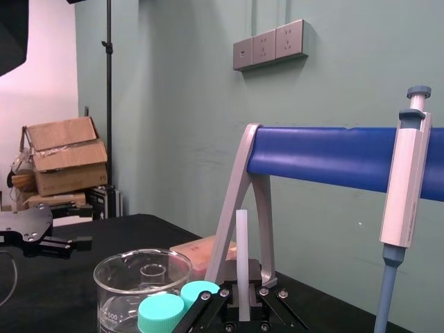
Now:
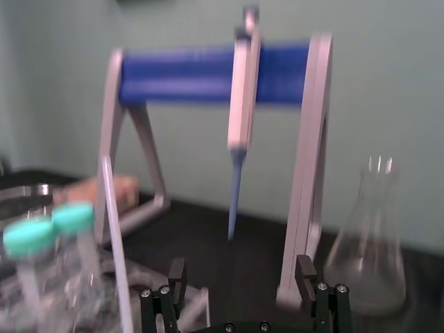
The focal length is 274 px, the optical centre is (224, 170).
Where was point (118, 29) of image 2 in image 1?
[244, 99]
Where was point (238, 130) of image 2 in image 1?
[399, 231]
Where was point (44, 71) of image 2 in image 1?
[174, 129]
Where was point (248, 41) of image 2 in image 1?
[418, 128]
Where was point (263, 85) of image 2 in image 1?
[432, 179]
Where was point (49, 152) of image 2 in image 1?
[162, 197]
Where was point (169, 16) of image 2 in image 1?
[294, 90]
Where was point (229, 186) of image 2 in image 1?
[336, 270]
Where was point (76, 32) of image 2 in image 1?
[207, 100]
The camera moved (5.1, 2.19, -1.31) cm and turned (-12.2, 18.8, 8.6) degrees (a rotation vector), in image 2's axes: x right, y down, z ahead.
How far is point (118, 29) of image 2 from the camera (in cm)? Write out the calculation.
Same point in image 1: (244, 99)
Lens distortion: small
With the camera's turn undone = (244, 99) rotated by (12.2, -18.8, -8.6) degrees = (133, 32)
Parallax in x = 133 - 118 = 15 px
Pixels from centre = 133 - 224 = -91 px
Depth = (focal length * move right - pixels from centre * move ahead) / parallax = (274 * 5.1 - (-91) * (-1.31)) / 15 = (1397.4 - 119.21) / 15 = 1278.19 / 15 = 85.2 cm
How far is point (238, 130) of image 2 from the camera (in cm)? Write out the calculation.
Same point in image 1: (399, 231)
Lens distortion: small
With the camera's turn undone = (399, 231) rotated by (12.2, -18.8, -8.6) degrees = (292, 151)
Parallax in x = 292 - 238 = 54 px
Pixels from centre = 292 - 224 = 68 px
Depth = (focal length * move right - pixels from centre * move ahead) / parallax = (274 * 5.1 - 68 * (-1.31)) / 54 = (1397.4 - (-89.08)) / 54 = 1486.48 / 54 = 27.5 cm
